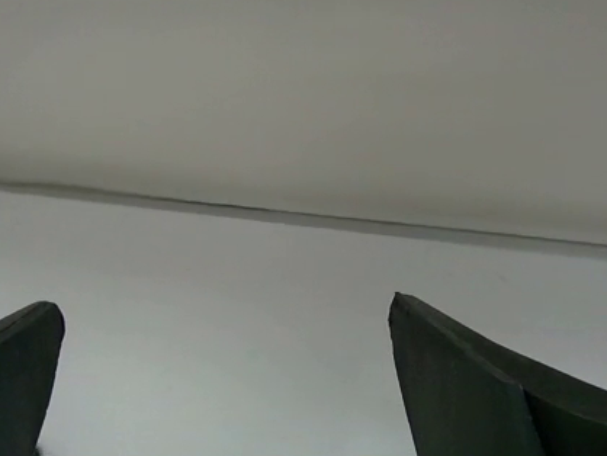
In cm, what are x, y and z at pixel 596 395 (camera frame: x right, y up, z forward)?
(4.2, -2.5, 8.7)

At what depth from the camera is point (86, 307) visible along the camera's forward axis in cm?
57.3

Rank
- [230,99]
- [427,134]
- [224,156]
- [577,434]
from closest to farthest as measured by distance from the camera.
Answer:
[577,434], [427,134], [230,99], [224,156]

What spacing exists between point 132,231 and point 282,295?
0.209 meters

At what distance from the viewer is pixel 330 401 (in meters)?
0.465

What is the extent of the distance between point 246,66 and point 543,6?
242 millimetres

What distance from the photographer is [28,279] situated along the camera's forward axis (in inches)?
24.17

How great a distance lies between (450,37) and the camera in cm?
44.9

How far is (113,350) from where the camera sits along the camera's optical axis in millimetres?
530

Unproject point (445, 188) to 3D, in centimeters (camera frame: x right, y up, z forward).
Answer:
(13.3, 3.8, 56.1)

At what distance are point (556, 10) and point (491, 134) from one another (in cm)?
11.4

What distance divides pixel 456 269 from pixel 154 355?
290 millimetres

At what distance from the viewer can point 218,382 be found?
491mm

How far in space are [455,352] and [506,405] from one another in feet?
0.068

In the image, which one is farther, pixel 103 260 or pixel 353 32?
pixel 103 260

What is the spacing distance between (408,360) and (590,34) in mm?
372

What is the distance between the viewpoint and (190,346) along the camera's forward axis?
52.2 cm

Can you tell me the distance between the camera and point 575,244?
0.551 m

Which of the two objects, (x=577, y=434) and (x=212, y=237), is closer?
(x=577, y=434)

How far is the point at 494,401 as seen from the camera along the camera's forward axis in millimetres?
91

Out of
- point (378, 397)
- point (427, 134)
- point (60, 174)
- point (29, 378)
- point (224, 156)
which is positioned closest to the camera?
point (29, 378)

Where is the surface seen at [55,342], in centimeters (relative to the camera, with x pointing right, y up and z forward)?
(-6.3, -2.9, 13.9)

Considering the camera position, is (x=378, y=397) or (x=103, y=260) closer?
(x=378, y=397)
